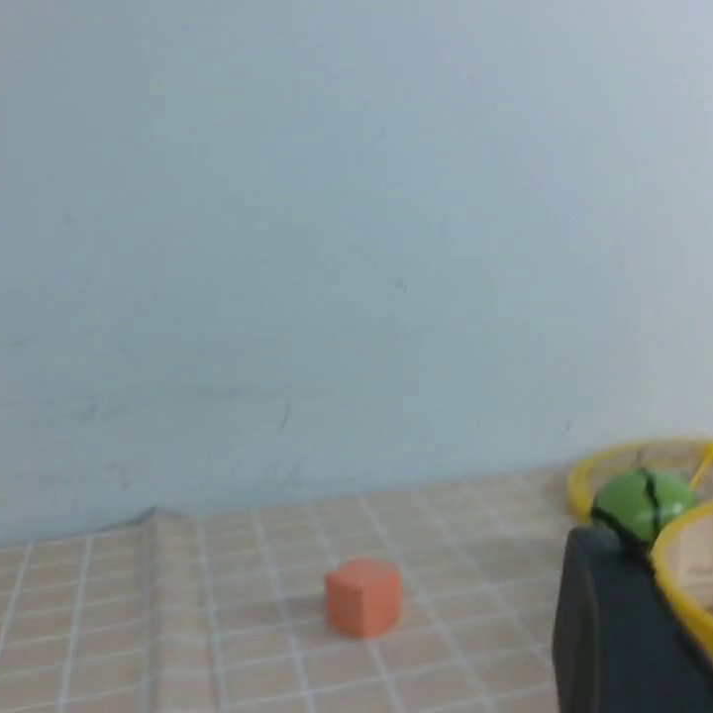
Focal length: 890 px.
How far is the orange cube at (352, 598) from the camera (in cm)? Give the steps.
Physical size ≈ 4.2 cm
Endpoints: (325, 598), (401, 598)
Apparent size = 401 − 325 = 76 px
Depth = focal length × physical size ÷ apparent size = 890 × 4.2 ÷ 76 = 49.2 cm
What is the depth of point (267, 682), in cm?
44.9
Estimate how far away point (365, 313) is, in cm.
64.5
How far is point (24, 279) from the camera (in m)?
0.59
